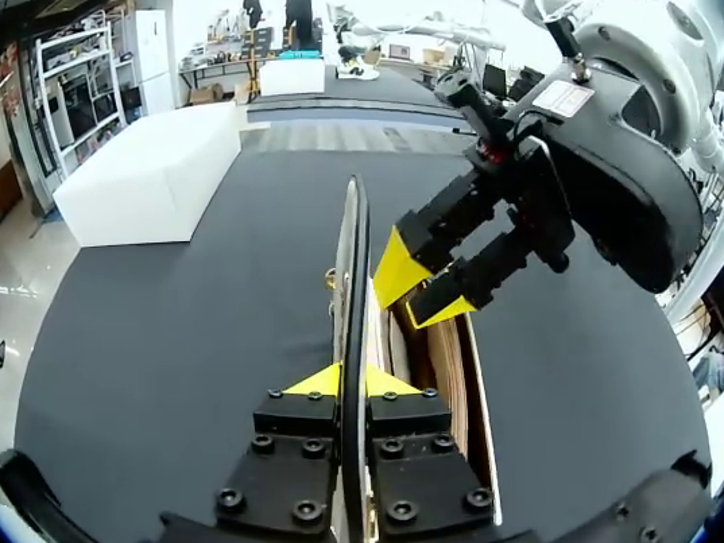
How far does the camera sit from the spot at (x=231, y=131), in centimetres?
58.6
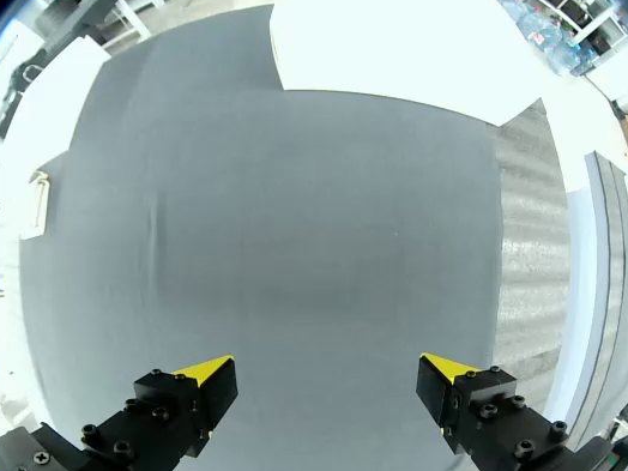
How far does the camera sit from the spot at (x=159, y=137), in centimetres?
35.5
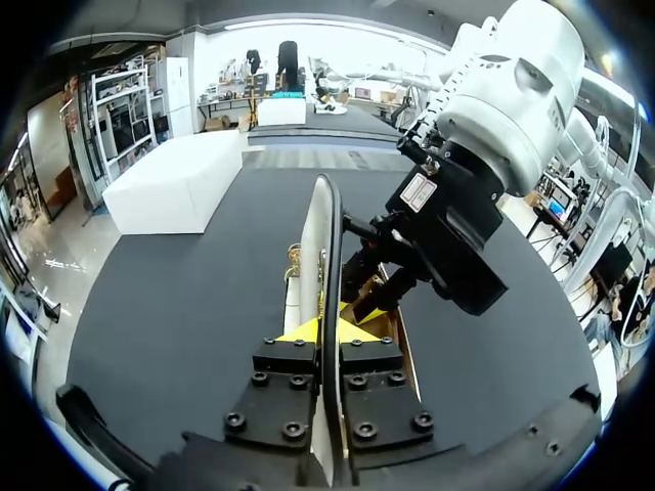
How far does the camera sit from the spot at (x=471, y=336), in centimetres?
30.3
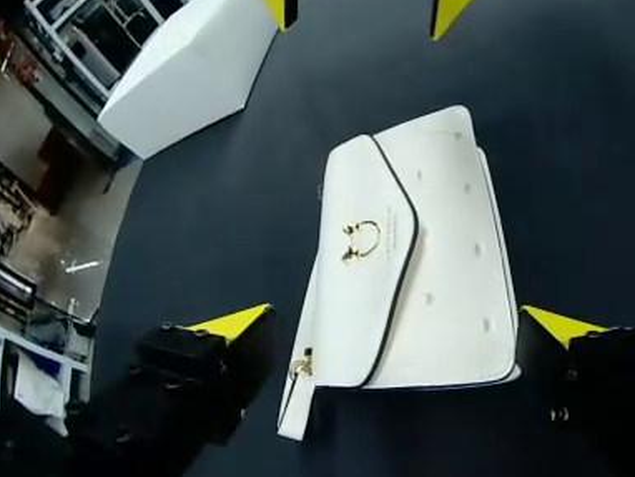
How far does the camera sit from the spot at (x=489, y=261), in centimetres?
19.1
